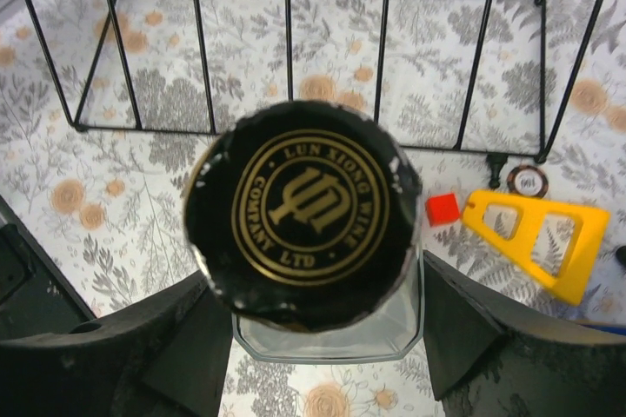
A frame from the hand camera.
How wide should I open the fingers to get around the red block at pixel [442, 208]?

2.9cm

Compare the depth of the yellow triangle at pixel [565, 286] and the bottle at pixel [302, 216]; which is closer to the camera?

the bottle

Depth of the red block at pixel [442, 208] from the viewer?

35.5cm

